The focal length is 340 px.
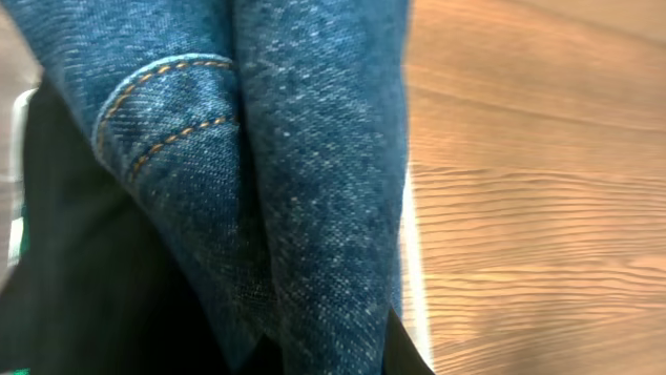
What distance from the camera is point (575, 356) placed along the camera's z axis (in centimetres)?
41.6

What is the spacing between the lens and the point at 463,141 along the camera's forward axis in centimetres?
41.4

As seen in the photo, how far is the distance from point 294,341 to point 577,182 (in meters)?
0.539

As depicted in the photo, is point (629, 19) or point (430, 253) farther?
point (629, 19)

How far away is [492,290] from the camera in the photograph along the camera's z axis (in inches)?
15.36

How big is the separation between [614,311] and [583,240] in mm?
104

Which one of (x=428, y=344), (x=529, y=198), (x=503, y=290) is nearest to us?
(x=428, y=344)

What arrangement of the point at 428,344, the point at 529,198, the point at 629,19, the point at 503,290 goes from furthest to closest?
1. the point at 629,19
2. the point at 529,198
3. the point at 503,290
4. the point at 428,344

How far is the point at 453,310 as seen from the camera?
1.206ft

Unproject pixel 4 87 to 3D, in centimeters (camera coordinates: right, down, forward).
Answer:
(-25.7, -7.8, 26.7)

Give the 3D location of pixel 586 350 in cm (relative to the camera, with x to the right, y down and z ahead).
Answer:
(32.0, 20.6, 42.3)

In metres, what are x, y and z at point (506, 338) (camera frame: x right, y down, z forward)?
(0.199, 0.173, 0.385)

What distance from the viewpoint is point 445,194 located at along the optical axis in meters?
0.391

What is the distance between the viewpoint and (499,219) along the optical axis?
0.412m

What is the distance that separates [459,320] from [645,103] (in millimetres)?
524

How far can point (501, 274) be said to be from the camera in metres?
0.399

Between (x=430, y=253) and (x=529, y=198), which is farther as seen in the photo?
(x=529, y=198)

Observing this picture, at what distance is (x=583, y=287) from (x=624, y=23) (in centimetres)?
47.5

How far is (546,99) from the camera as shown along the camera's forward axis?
18.97 inches

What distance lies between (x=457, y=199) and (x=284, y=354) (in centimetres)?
36.8

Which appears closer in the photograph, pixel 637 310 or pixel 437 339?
pixel 437 339

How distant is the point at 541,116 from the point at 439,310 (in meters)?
0.311

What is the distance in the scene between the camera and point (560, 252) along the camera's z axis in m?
0.438
